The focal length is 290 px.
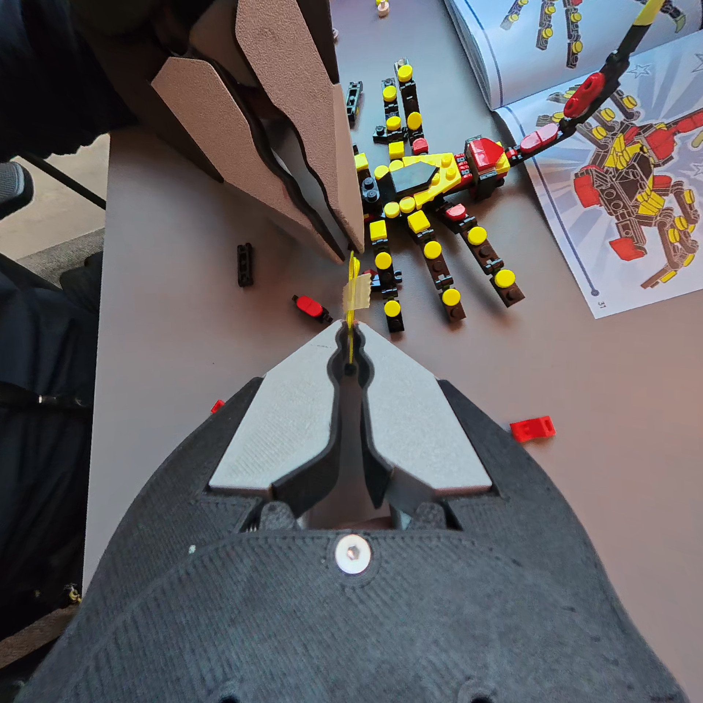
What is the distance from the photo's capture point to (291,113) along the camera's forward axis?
0.386ft

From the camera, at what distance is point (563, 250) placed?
0.147m

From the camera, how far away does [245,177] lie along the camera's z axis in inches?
5.13

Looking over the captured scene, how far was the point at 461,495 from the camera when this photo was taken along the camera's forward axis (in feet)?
0.210

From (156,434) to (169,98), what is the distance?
0.553ft

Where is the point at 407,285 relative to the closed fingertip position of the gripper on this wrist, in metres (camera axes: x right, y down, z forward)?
(0.031, -0.022, 0.009)

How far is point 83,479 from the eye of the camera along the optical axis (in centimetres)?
30.2

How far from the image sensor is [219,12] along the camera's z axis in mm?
117

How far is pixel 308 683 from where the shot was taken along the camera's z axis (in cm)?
3.7

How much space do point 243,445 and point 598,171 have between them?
20.1 cm

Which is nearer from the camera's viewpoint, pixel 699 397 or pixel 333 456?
pixel 333 456

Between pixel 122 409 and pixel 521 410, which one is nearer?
pixel 521 410

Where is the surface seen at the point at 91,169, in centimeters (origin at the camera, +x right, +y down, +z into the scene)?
(-123.5, -86.4, 140.2)

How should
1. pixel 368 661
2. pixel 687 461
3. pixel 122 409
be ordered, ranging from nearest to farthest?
pixel 368 661 < pixel 687 461 < pixel 122 409

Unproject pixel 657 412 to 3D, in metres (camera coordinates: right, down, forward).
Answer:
(0.129, 0.026, 0.124)

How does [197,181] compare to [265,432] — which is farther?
[197,181]

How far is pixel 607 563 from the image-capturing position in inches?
4.60

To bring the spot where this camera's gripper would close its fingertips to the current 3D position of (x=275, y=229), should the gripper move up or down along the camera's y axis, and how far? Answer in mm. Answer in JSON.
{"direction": "up", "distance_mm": 65}

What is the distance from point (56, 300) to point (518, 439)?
0.459 metres

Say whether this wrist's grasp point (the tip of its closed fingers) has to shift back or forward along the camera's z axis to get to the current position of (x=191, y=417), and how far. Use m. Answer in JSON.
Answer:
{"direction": "forward", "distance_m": 0.021}

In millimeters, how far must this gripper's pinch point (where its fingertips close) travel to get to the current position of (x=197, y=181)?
170

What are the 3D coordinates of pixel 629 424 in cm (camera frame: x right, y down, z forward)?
(11.8, 3.1, 12.5)

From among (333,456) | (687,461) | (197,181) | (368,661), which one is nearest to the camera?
(368,661)

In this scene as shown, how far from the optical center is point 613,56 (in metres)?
0.116

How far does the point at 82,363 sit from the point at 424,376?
1.254 feet

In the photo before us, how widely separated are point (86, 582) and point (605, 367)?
0.289 meters

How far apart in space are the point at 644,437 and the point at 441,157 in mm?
159
